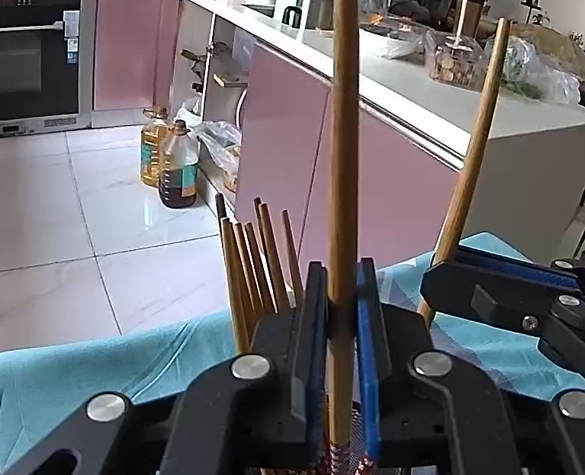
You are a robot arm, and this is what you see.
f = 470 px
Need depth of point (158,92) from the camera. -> ~216.3 cm
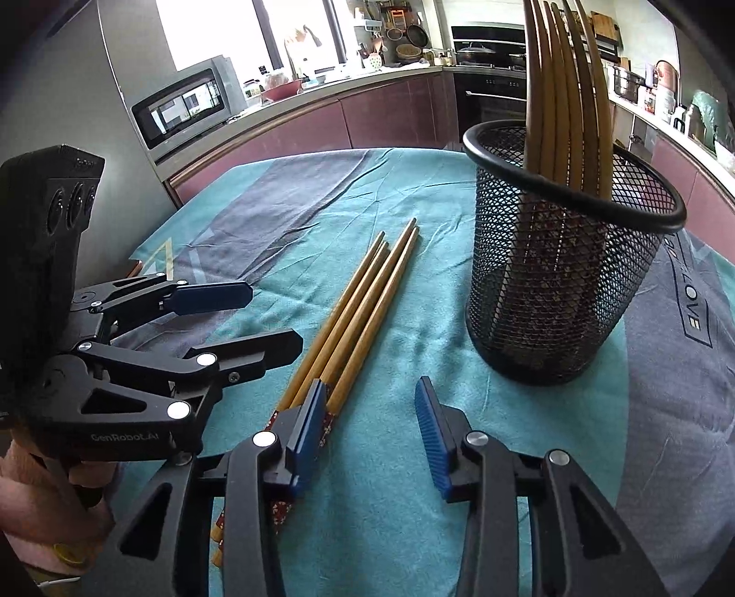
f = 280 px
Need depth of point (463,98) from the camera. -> ~149.4 cm
